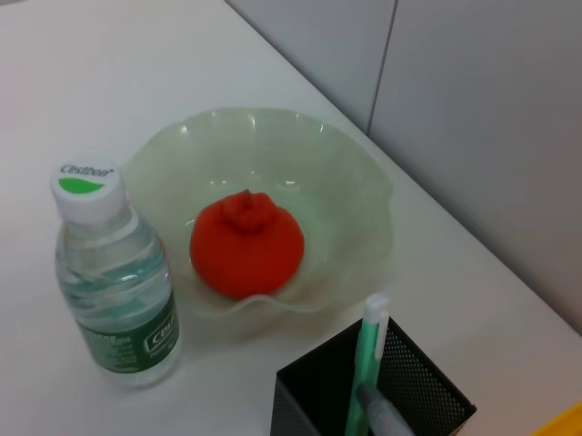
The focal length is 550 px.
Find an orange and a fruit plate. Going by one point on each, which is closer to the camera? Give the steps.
Orange: pixel (245, 243), depth ≈ 40.2 cm
Fruit plate: pixel (351, 182), depth ≈ 47.5 cm
Depths: 40.2 < 47.5
Closer: orange
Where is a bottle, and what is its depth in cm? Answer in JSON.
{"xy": [114, 273], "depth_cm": 28.8}
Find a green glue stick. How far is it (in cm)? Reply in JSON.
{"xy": [366, 362], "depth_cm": 30.2}
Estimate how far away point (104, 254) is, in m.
0.281
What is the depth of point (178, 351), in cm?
38.2
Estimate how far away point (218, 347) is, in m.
0.402
